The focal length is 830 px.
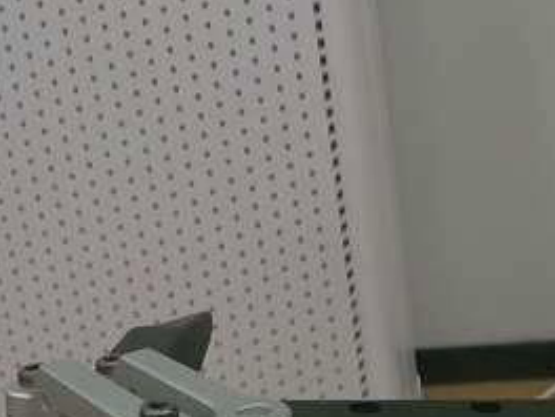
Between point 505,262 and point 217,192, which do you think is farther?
point 505,262

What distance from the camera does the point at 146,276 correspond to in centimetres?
71.9

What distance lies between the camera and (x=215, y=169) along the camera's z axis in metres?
0.68

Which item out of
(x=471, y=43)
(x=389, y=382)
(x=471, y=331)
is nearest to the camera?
(x=389, y=382)

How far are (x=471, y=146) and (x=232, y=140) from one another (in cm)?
53.8

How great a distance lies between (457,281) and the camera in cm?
118.0

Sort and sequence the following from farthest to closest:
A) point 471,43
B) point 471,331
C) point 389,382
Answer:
1. point 471,331
2. point 471,43
3. point 389,382

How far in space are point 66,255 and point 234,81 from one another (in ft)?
0.70

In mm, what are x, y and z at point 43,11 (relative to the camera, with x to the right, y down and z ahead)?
(-184, -156, 665)

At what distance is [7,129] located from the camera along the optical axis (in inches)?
27.61

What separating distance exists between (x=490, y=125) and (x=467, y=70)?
0.269ft

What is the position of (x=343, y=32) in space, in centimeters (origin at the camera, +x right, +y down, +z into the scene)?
(5.3, -14.0, 64.8)

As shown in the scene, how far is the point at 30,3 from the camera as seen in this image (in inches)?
26.20

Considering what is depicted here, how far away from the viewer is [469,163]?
3.677 ft

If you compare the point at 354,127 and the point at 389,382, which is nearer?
the point at 354,127

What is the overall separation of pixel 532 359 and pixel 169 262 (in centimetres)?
68.1

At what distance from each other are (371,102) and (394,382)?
0.820 feet

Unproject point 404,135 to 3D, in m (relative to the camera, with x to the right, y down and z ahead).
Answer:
(0.175, -0.100, 1.124)

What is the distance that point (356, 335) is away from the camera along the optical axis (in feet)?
2.33

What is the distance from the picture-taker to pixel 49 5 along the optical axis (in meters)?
0.66

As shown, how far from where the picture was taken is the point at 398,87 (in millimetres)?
1099

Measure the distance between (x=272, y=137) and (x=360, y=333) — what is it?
0.610 feet

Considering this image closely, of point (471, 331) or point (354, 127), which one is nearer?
point (354, 127)
